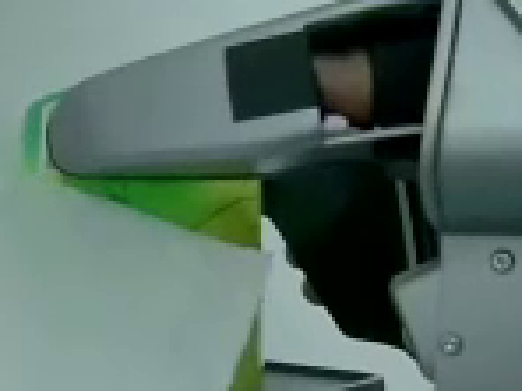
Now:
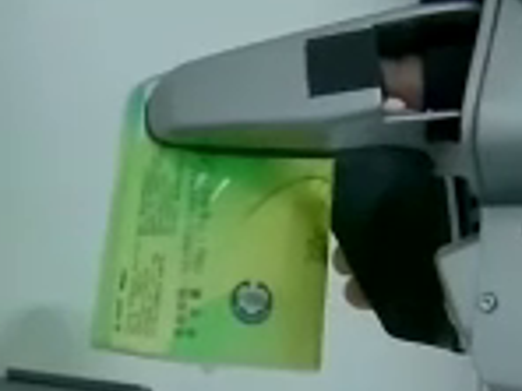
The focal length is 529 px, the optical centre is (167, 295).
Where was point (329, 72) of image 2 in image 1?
moved
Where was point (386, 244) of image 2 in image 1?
moved
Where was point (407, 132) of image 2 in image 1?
moved
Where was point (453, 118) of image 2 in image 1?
moved
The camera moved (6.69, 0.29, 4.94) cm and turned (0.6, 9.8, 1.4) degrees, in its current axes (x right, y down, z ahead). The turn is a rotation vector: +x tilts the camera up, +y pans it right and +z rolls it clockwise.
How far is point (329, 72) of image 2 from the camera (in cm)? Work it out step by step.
Same point in image 1: it moved, so can't triangulate
Estimated depth ≈ 14.4 cm
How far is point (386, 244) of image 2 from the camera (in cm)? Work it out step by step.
Same point in image 1: it moved, so can't triangulate
Estimated depth ≈ 20.7 cm
